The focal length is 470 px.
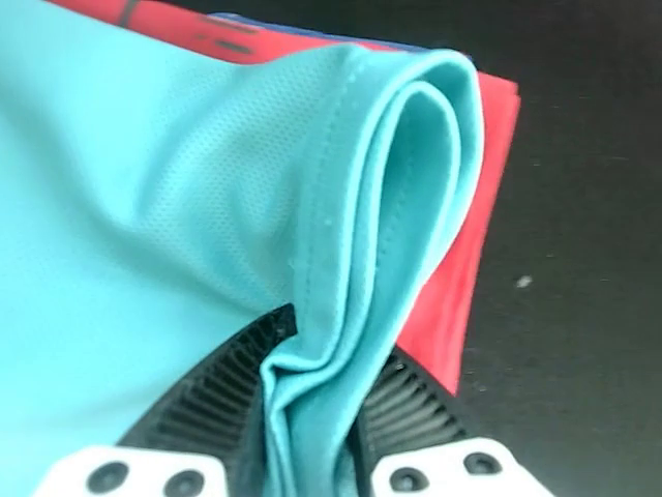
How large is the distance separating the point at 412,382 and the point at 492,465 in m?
0.024

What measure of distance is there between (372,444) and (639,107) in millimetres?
329

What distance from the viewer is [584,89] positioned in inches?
11.73

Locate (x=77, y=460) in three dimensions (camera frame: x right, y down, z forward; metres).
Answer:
(-0.042, 0.033, 0.074)

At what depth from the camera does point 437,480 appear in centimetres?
7.3

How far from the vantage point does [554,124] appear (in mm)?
288

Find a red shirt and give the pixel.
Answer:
[486,207]

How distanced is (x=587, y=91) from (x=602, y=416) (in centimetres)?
20.4

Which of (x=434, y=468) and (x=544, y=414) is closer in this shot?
(x=434, y=468)

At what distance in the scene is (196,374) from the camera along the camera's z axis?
99mm

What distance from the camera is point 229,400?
9.4cm

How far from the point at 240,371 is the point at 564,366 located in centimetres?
24.0

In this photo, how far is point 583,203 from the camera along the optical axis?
11.53 inches

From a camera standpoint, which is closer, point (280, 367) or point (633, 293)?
point (280, 367)

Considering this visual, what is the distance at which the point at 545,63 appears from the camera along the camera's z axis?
288 millimetres

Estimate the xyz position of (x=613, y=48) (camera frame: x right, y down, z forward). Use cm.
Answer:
(17.8, -13.3, 31.0)

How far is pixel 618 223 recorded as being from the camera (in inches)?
11.91

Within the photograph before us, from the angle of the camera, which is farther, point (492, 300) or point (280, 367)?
point (492, 300)
